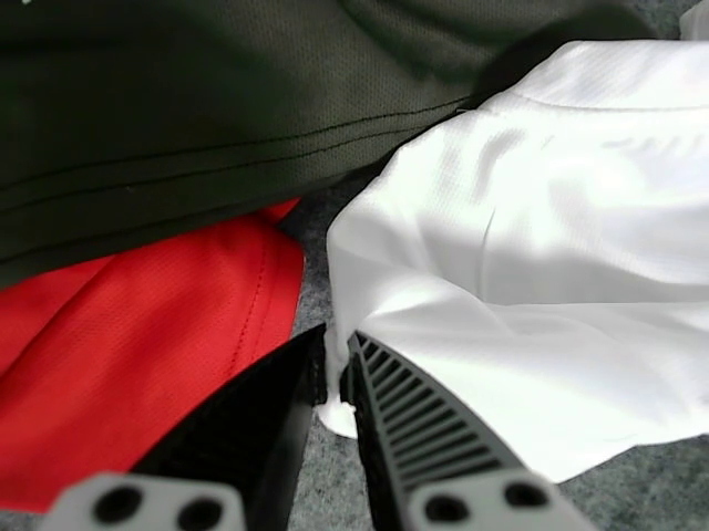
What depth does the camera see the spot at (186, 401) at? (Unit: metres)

0.167 metres

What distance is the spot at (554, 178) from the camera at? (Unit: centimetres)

17.0 centimetres

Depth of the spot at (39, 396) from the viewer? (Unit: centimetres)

15.7 centimetres

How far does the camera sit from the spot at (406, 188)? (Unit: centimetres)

16.5 centimetres

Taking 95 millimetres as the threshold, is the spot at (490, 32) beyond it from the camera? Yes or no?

yes

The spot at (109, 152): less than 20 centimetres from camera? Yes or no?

yes

